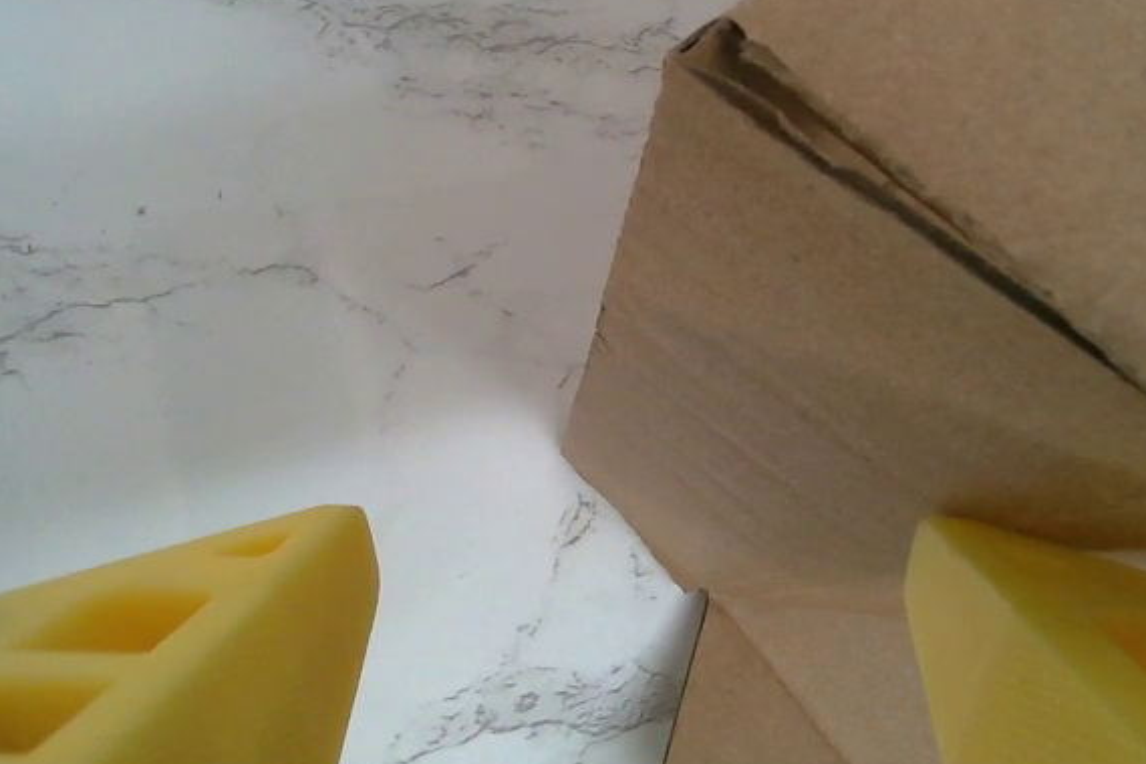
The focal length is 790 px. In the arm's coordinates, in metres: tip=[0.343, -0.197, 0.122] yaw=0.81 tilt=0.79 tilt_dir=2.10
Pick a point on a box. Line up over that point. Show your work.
Box: at (842, 311)
Where the gripper would land: (531, 520)
Offset right in the picture ≈ 0.013 m
Offset up in the picture ≈ 0.025 m
Picture right, in the arm's axes = (cos(yaw), sin(yaw)) = (cos(0.81), sin(0.81)) = (0.689, 0.724)
Picture up, in the arm's axes = (-sin(yaw), cos(yaw)) = (-0.724, 0.689)
Move = offset right × picture right + offset up × picture up = 0.013 × (0.689, 0.724) + 0.025 × (-0.724, 0.689) = (-0.009, 0.027) m
Target = tip + move = (0.343, -0.197) + (-0.009, 0.027) = (0.334, -0.170) m
Distance to move = √((-0.009)² + 0.027²) = 0.028 m
Lined up before the move (within 0.02 m)? 0.028 ≥ 0.02, so no
